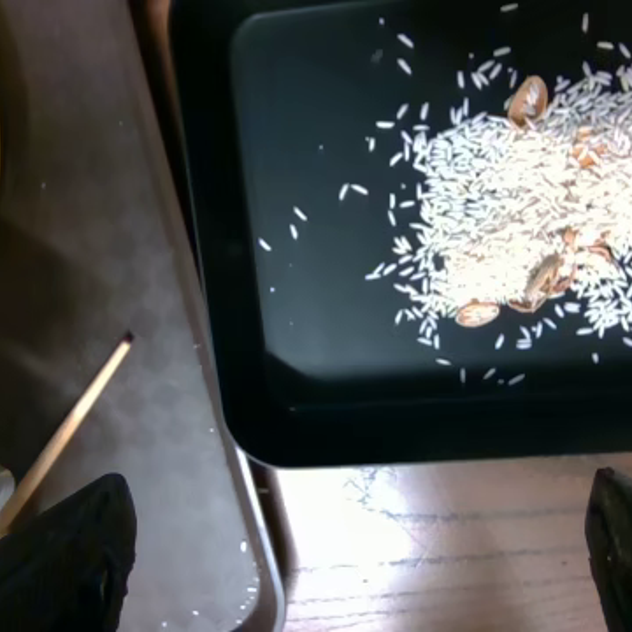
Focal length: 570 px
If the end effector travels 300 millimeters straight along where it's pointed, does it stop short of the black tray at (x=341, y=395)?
No
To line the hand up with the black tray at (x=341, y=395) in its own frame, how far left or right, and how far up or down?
4 millimeters left, 69 millimeters down
